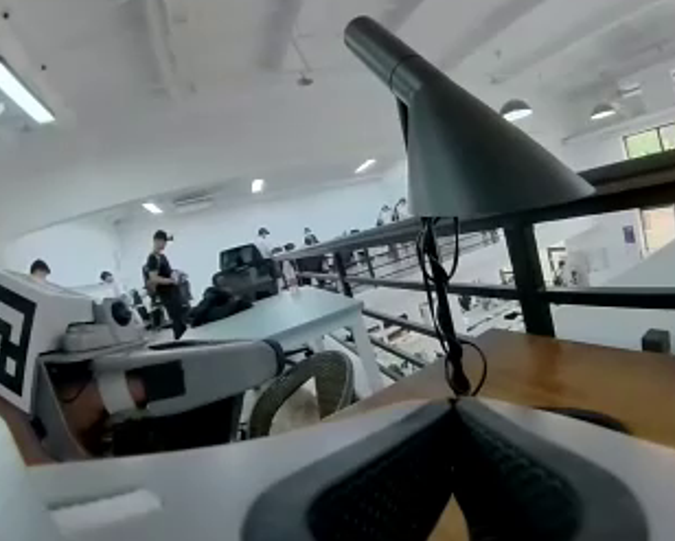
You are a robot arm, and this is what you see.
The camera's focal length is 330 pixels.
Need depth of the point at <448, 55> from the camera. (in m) It's about 4.88 m away.
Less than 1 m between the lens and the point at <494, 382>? yes
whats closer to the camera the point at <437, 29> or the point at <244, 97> The point at <437, 29> is nearer the lens.
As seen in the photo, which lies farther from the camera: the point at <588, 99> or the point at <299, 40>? Looks like the point at <588, 99>.
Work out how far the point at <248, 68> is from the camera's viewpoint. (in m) Approximately 4.77 m.
